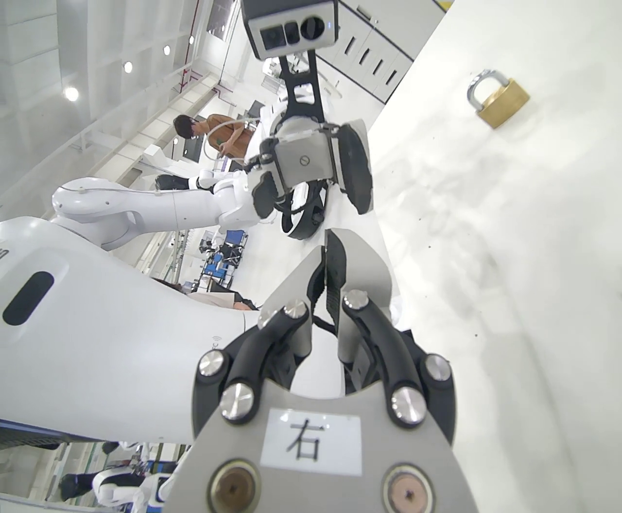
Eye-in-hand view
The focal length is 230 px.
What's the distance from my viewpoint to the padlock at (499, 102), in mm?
235mm
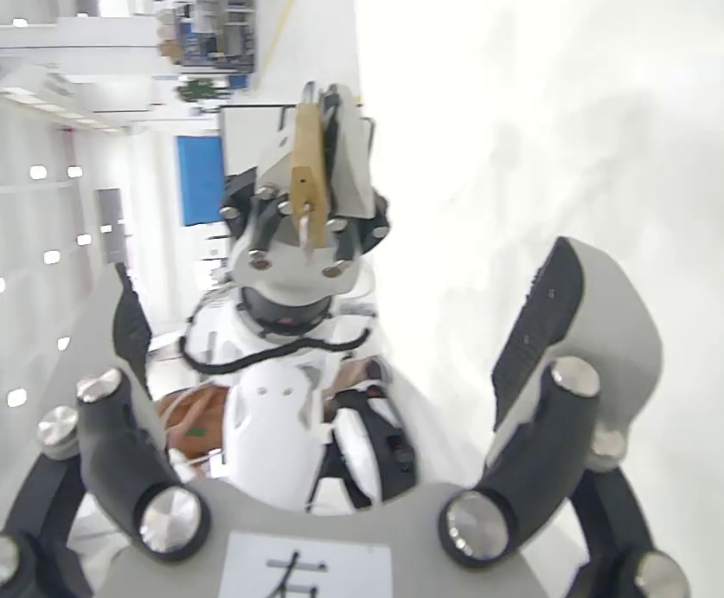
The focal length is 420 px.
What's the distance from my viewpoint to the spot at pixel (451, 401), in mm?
497mm
